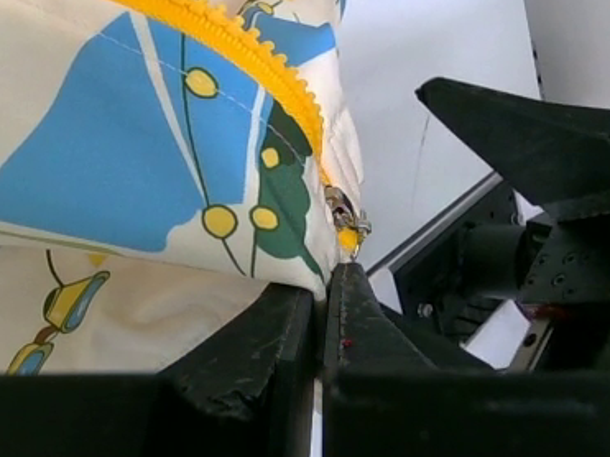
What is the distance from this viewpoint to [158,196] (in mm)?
119

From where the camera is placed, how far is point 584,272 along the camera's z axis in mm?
216

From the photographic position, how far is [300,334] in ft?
0.326

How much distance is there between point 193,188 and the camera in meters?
0.119

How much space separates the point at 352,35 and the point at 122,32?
1.187ft

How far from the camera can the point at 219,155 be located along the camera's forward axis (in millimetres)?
118

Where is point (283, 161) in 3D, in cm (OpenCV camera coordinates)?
(-0.4, -1.3, 12.2)

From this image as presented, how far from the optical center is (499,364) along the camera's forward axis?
24.69 inches

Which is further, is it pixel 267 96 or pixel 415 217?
pixel 415 217

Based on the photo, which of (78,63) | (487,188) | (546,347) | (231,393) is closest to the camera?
(231,393)

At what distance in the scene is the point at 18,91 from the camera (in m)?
0.119

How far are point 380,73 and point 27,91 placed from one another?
389mm

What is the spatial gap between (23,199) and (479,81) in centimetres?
52.9

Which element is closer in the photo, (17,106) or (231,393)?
(231,393)

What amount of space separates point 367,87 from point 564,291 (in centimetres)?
28.6

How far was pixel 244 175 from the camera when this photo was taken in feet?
0.390

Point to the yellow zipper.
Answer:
(180, 10)

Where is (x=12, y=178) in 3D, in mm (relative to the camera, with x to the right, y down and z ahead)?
(-53, -9, 121)
